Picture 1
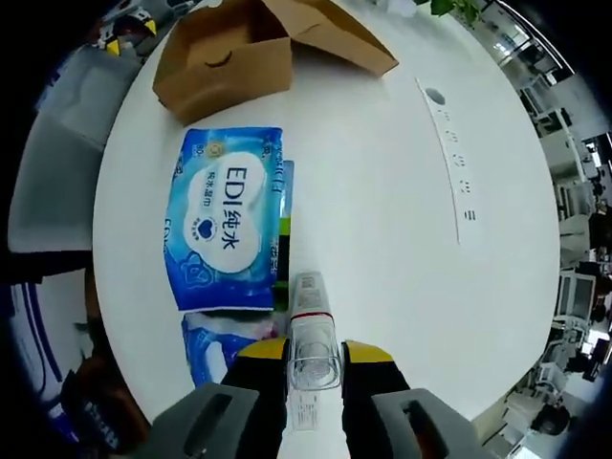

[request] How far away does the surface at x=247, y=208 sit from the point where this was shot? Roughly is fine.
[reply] 0.16 meters
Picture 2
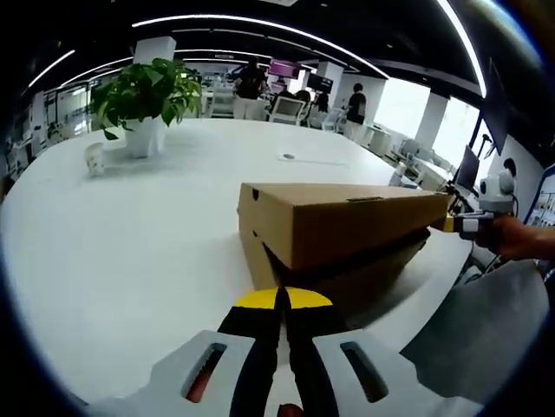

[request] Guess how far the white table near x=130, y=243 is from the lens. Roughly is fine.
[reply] 0.20 meters
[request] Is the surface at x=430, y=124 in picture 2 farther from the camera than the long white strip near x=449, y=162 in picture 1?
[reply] yes
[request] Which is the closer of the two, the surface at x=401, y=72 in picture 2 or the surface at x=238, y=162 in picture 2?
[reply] the surface at x=238, y=162 in picture 2
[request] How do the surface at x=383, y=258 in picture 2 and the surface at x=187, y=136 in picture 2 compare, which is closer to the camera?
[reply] the surface at x=383, y=258 in picture 2
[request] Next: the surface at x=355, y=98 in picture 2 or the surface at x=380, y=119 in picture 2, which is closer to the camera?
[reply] the surface at x=355, y=98 in picture 2
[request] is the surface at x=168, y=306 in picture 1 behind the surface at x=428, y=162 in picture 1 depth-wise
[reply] no
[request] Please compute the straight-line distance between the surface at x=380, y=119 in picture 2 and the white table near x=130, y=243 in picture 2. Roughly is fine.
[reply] 6.22 meters
